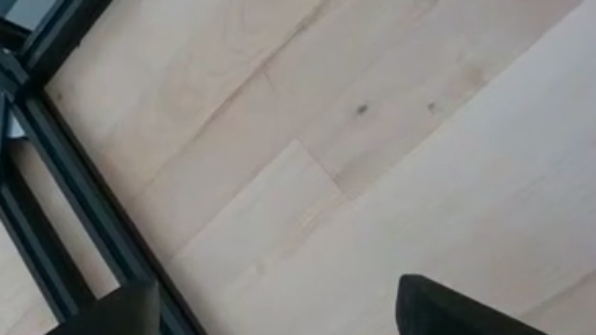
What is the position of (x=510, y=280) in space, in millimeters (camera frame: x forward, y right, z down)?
(247, 95, 52)

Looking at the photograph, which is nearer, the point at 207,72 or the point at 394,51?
the point at 394,51

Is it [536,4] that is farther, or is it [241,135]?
[241,135]

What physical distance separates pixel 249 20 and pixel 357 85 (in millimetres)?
77

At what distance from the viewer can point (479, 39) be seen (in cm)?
26.5

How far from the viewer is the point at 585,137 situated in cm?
24.5

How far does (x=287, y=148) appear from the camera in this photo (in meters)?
0.29

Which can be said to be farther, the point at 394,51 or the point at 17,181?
the point at 17,181

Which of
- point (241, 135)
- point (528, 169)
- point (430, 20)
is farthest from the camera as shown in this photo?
point (241, 135)

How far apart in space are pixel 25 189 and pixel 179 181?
0.12m

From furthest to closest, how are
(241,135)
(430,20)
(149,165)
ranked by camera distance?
(149,165)
(241,135)
(430,20)

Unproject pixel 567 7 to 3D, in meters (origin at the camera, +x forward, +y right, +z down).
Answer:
(0.254, 0.117, -0.070)

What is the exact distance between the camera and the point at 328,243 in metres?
0.28

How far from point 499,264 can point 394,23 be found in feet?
0.42

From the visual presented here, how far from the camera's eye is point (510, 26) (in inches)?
10.27

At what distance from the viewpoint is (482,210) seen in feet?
0.84

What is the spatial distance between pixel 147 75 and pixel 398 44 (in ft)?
0.51

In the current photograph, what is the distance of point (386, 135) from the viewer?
10.82 inches

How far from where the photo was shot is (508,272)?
0.25 meters

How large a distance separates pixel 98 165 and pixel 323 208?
0.16 metres

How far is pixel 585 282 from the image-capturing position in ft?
0.78

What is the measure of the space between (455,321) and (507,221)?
18.0cm

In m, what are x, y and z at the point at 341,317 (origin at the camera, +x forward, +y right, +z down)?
(0.272, 0.022, 0.078)
